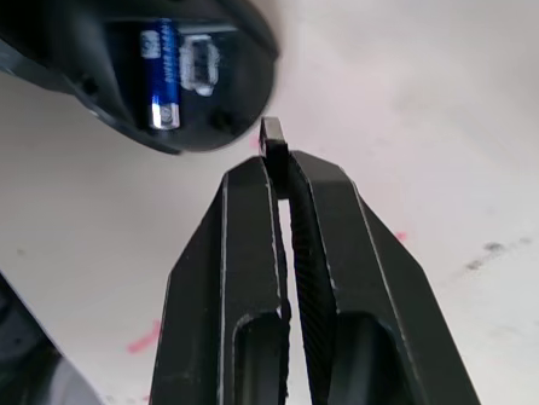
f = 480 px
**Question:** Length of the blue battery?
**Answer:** My estimate is 0.034 m.

